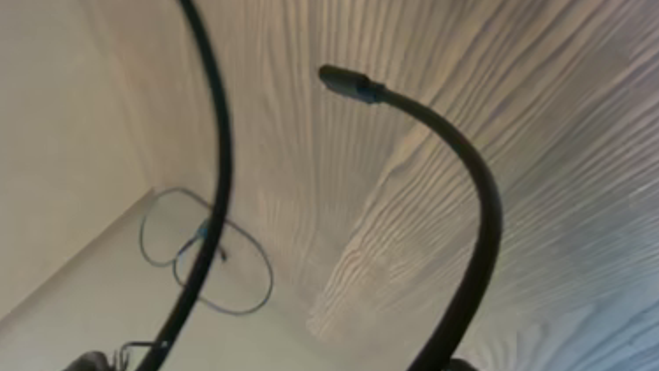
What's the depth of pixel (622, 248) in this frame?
Roughly 32.6cm.
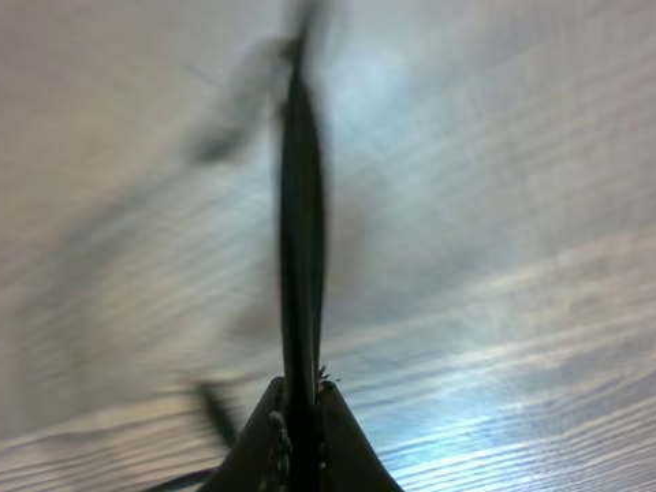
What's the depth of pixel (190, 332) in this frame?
Roughly 24.1cm.
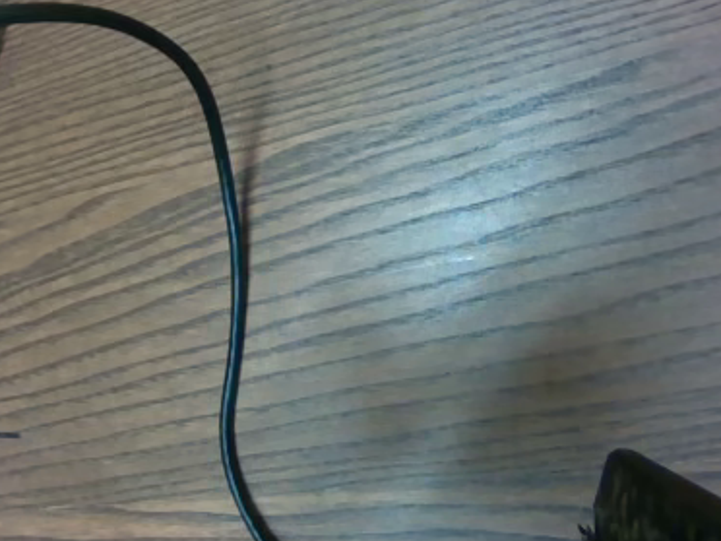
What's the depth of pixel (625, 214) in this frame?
Roughly 19.7cm.
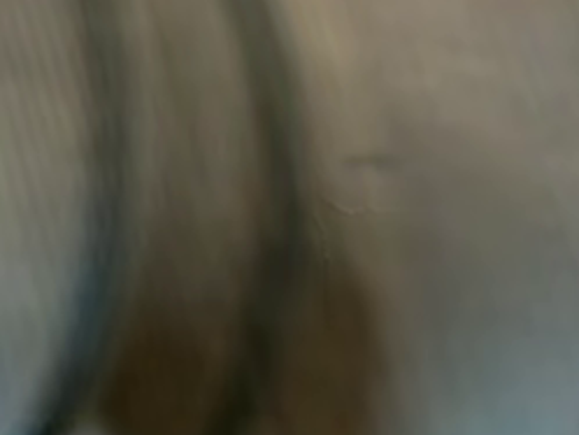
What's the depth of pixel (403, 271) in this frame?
Roughly 15.2cm.
